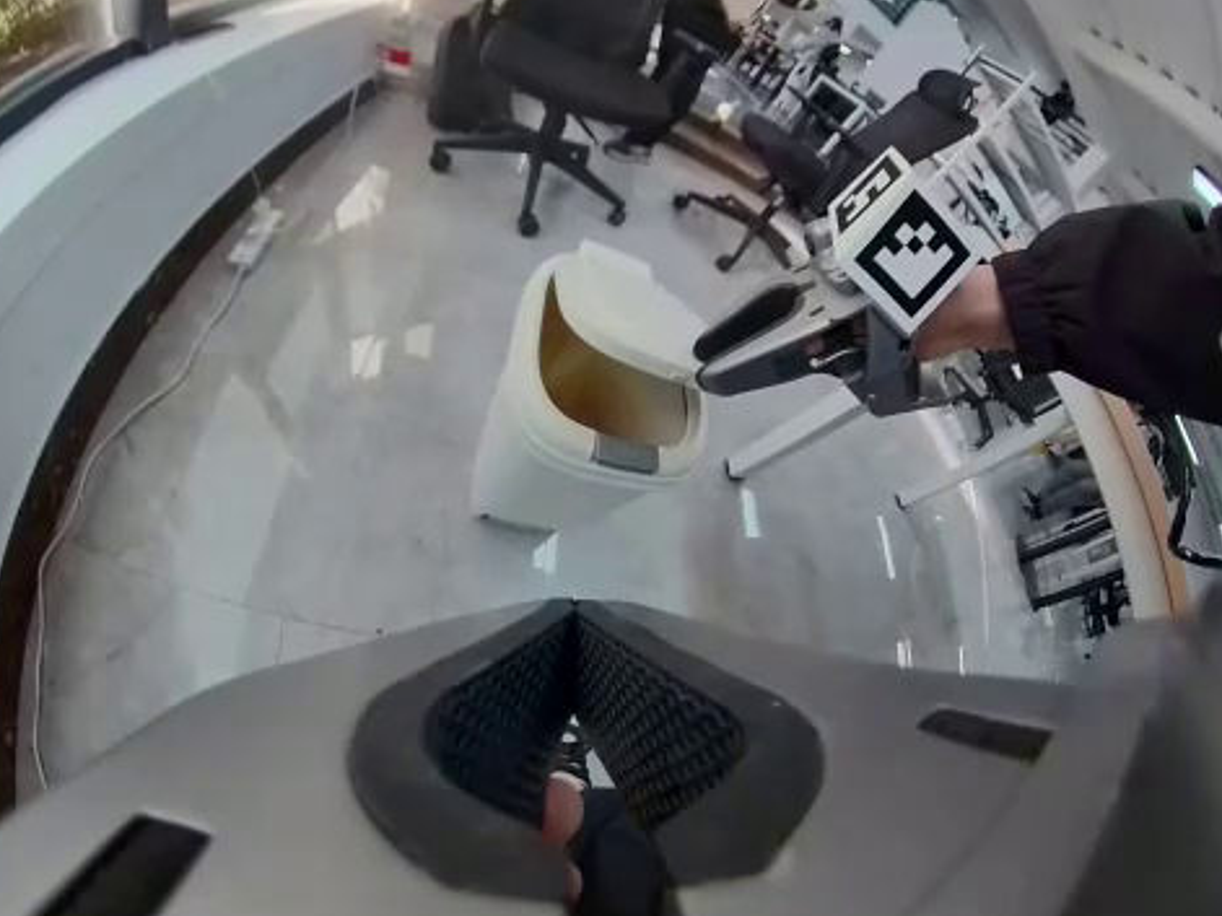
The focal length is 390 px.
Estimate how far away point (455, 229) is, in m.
0.967
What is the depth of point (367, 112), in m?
1.109
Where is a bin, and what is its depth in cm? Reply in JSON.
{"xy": [577, 455], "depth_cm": 34.0}
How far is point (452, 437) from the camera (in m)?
0.701
